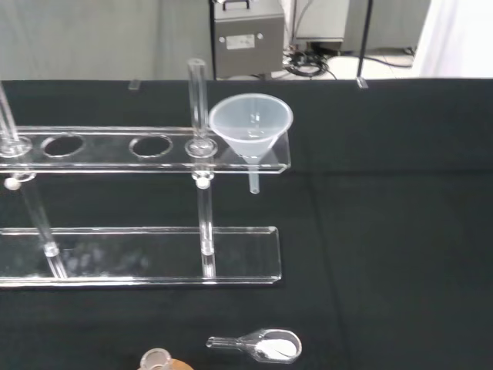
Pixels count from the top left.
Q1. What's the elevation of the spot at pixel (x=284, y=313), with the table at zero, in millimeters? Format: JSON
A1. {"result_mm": 0}

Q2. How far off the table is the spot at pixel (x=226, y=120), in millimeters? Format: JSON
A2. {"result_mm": 211}

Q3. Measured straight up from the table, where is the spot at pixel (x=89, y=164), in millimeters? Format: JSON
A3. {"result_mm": 183}

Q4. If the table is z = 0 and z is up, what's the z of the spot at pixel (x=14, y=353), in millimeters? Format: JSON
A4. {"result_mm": 0}

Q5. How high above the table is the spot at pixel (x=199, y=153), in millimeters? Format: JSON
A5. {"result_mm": 185}

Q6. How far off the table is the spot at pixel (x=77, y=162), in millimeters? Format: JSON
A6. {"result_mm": 182}

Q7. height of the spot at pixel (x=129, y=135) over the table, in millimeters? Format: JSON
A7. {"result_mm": 185}

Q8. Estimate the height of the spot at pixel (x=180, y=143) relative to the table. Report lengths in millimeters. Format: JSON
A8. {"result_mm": 185}

